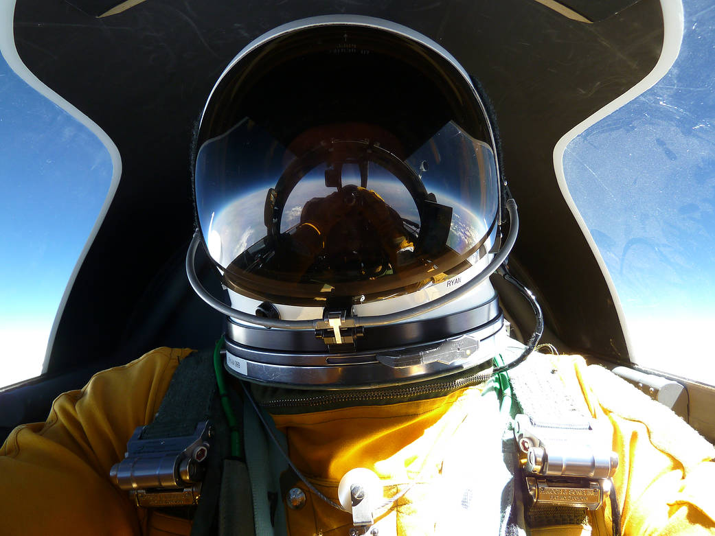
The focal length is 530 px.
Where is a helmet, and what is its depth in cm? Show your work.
Pixel: (349, 207)
Edges: (321, 18), (378, 384)
Apparent size = √((378 − 321)² + (384 − 18)²) = 370 px
Physical size ≈ 35.8 cm
Distance = focal length × physical size ÷ apparent size = 530 × 35.8 ÷ 370 = 51.3 cm
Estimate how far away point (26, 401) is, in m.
0.698
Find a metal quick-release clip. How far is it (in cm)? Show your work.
Pixel: (564, 463)
Edges: (514, 427), (608, 494)
Apparent size = √((608 − 514)² + (494 − 427)²) = 115 px
Physical size ≈ 10.0 cm
Distance = focal length × physical size ÷ apparent size = 530 × 10.0 ÷ 115 = 46.1 cm
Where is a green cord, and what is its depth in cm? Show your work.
Pixel: (227, 401)
Edges: (216, 341), (238, 456)
Apparent size = √((238 − 216)² + (456 − 341)²) = 117 px
Physical size ≈ 12.1 cm
Distance = focal length × physical size ÷ apparent size = 530 × 12.1 ÷ 117 = 54.8 cm
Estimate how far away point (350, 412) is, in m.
0.517
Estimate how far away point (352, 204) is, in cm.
48.8
